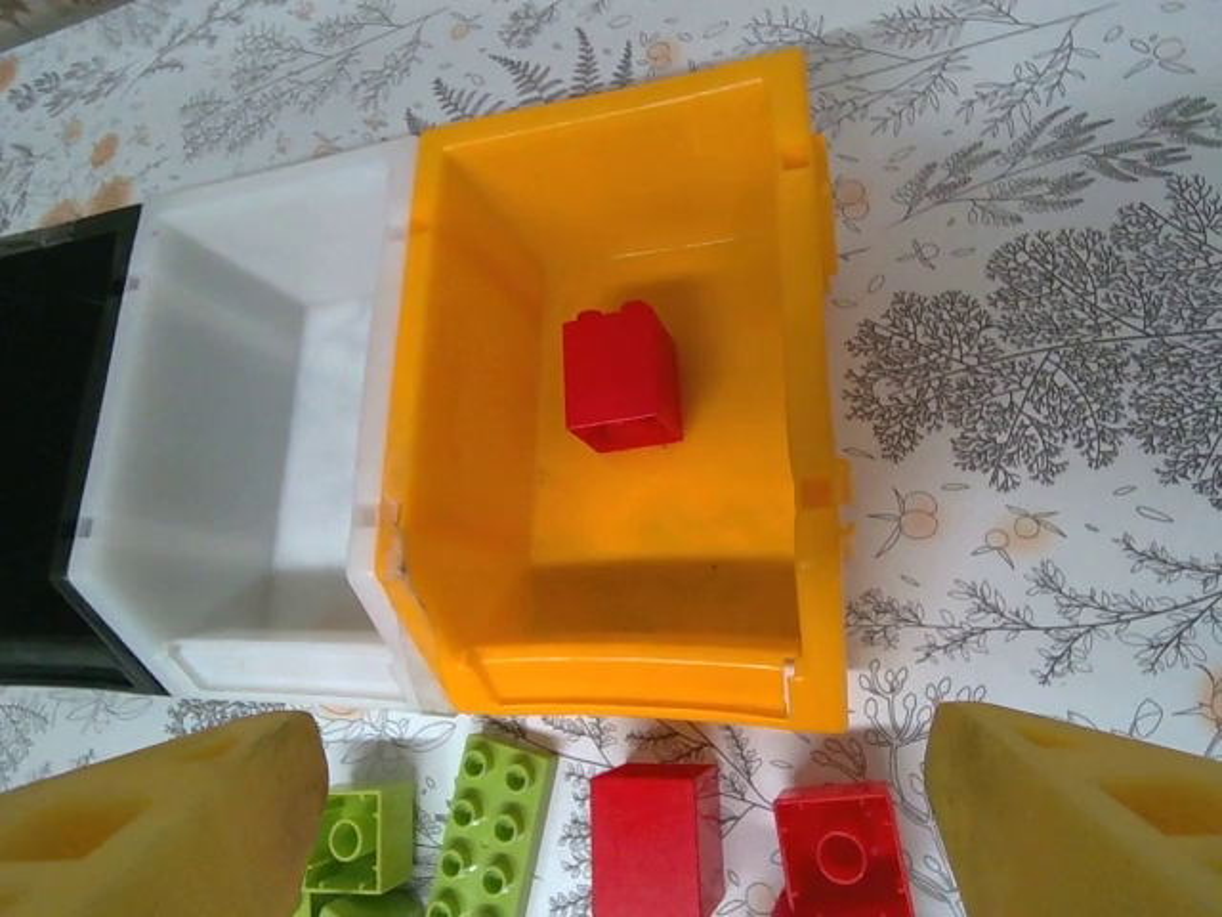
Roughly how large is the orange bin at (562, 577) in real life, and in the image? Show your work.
True span ≈ 18.0 cm
Edge pixels: (607, 94), (612, 713)
Apparent span = √((612 − 607)² + (713 − 94)²) = 619 px
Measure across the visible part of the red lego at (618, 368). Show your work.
True span ≈ 4.5 cm
Edge pixels: (613, 314), (627, 447)
Apparent span = √((627 − 613)² + (447 − 314)²) = 134 px
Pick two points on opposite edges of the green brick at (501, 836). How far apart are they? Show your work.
True span ≈ 3.0 cm
Edge pixels: (450, 825), (539, 845)
Apparent span = √((539 − 450)² + (845 − 825)²) = 91 px
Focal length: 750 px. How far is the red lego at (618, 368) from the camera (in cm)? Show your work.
Depth = focal length × true span / apparent span = 750 × 4.5 / 134 = 25.2 cm
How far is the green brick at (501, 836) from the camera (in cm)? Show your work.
Depth = focal length × true span / apparent span = 750 × 3.0 / 91 = 24.7 cm
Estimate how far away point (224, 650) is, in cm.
25.6
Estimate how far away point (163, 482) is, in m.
0.265
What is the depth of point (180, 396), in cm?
27.4
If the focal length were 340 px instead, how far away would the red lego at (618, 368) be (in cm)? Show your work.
Depth = focal length × true span / apparent span = 340 × 4.5 / 134 = 11.4 cm
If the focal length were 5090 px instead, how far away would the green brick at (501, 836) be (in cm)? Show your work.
Depth = focal length × true span / apparent span = 5090 × 3.0 / 91 = 167.8 cm
